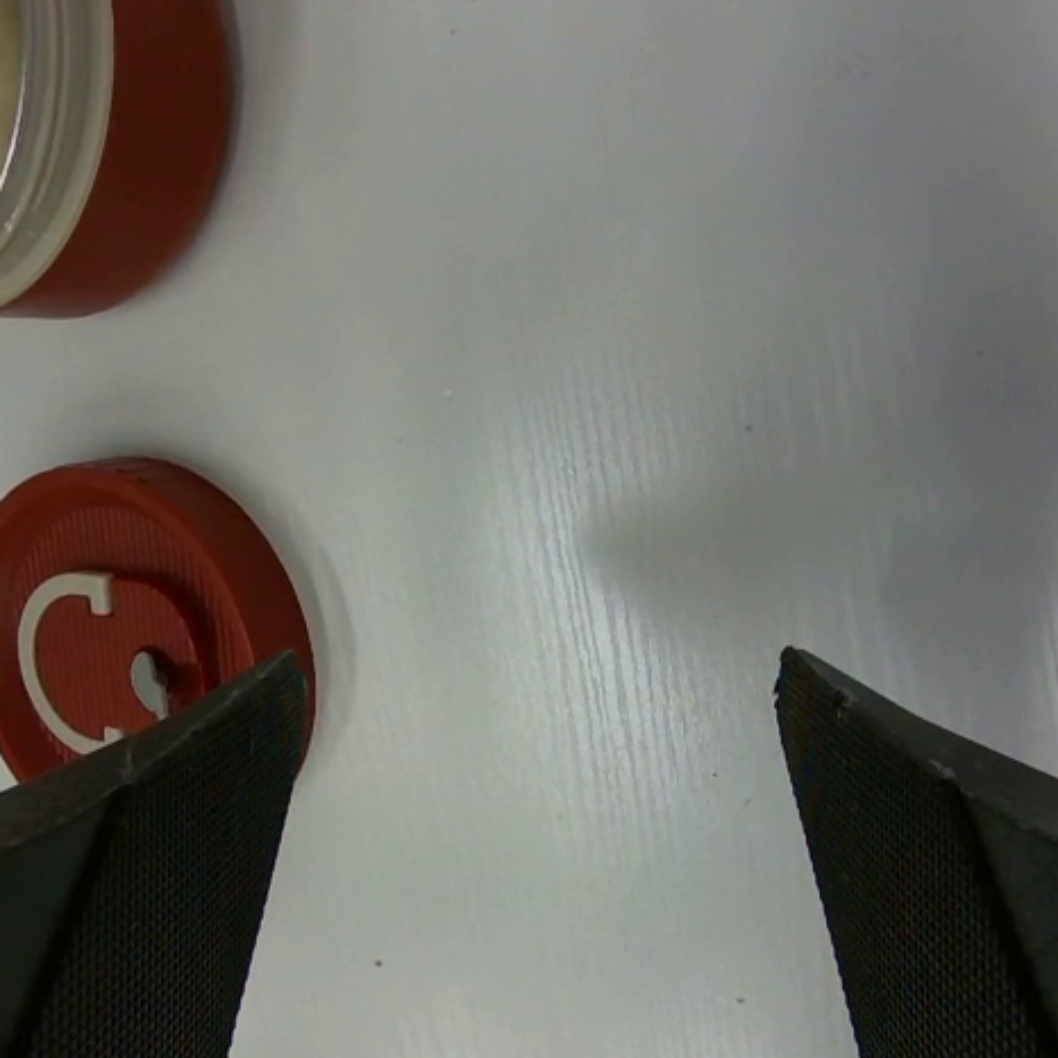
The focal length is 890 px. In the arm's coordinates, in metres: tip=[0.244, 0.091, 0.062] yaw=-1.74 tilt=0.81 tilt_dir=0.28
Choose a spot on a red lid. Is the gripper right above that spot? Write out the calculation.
Red lid: pixel (126, 589)
Spot straight below the gripper: (637, 606)
Error right in the image: about -0.137 m
Error up in the image: about -0.003 m
Image right, in the arm's axes = (cos(yaw), sin(yaw)) = (cos(-1.74), sin(-1.74)) = (-0.168, -0.986)
Image up, in the arm's axes = (-sin(yaw), cos(yaw)) = (0.986, -0.168)
Move = error right * image right + error up * image up = -0.137 * (-0.168, -0.986) + (-0.003) * (0.986, -0.168) = (0.020, 0.136) m
Goal = tip + move = (0.244, 0.091) + (0.020, 0.136) = (0.264, 0.227) m
Length of the move = sqrt(0.020^2 + 0.136^2) = 0.137 m
Lined up (within 0.02 m)? 0.137 >= 0.02, so no
